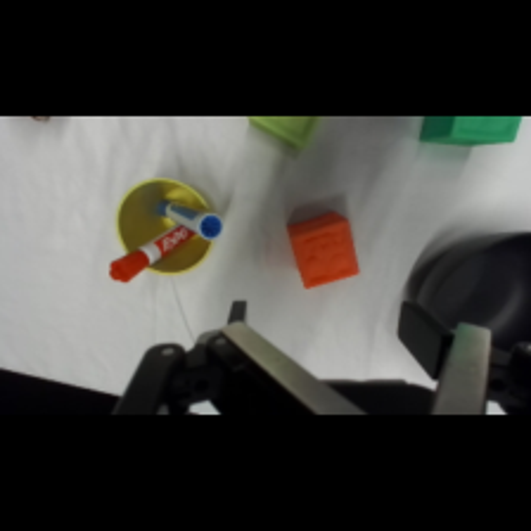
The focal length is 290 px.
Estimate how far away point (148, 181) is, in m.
0.223
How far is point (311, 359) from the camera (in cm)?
37.4
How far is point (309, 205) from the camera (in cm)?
30.9
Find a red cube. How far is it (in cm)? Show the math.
Location: (323, 247)
Opposite edges: (295, 255), (352, 239)
Size in pixels = sqrt((352 - 295)**2 + (255 - 239)**2) = 59 px
Real size ~ 5.6 cm
Depth = focal length * real size / size in pixels = 290 * 5.6 / 59 = 27.5 cm
